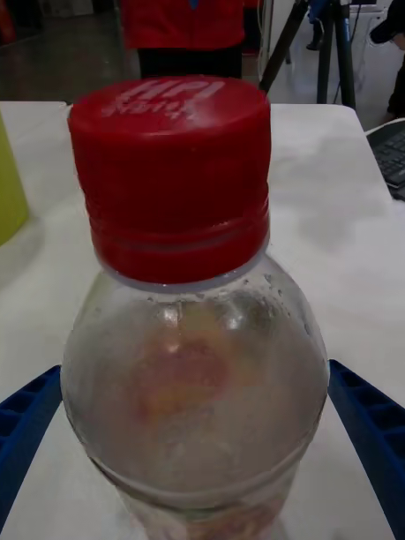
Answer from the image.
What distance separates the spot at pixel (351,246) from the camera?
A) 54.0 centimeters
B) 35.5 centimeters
B)

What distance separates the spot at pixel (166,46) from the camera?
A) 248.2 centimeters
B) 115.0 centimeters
B)

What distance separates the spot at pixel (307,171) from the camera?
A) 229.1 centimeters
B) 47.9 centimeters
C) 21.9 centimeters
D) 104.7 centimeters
B)

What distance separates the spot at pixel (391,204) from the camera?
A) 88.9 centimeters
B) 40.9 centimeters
B)

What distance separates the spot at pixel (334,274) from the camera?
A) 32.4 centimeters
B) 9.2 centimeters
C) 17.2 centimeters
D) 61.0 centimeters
A)

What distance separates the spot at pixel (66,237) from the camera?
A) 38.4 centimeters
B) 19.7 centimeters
A)

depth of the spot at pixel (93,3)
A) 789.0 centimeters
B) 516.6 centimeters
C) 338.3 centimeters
B)

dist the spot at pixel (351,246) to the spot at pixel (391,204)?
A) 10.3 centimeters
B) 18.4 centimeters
A)

